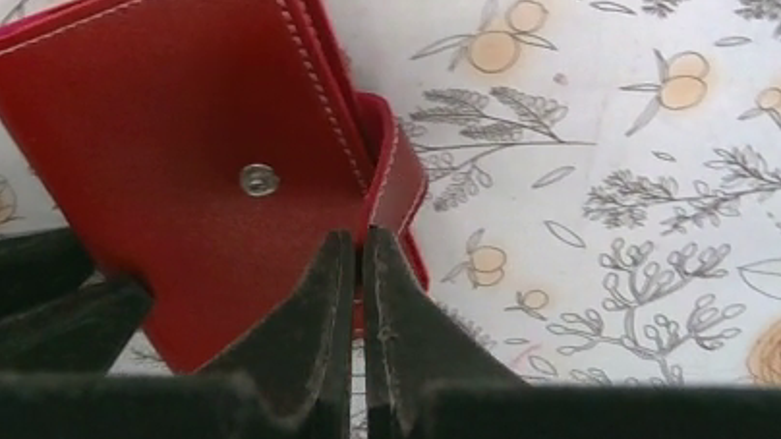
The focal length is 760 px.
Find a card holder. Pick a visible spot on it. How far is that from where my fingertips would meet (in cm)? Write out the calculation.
Where the fingertips would meet: pixel (360, 251), depth ~ 14.9 cm
Card holder: pixel (180, 103), depth ~ 16.4 cm
Ahead = object depth - fingertip depth = 16.4 - 14.9 = 1.5 cm
Right of the fingertips ~ -3.9 cm
Down from the fingertips ~ -3.0 cm
Distance = sqrt(ahead**2 + right**2 + down**2) = sqrt(1.5**2 + (-3.9)**2 + (-3.0)**2) = 5.1 cm
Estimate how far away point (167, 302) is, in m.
0.189
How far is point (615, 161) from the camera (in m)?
0.192
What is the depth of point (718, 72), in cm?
18.0
